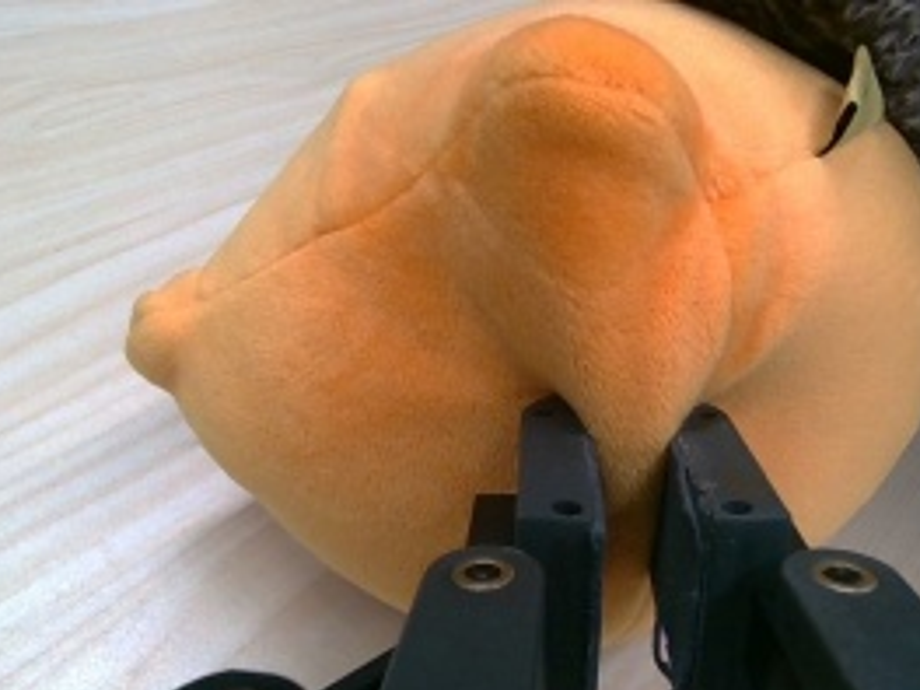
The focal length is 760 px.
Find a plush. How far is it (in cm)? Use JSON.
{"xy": [596, 211], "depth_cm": 8.7}
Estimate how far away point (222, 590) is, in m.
0.15
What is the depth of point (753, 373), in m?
0.10
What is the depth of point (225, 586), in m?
0.16
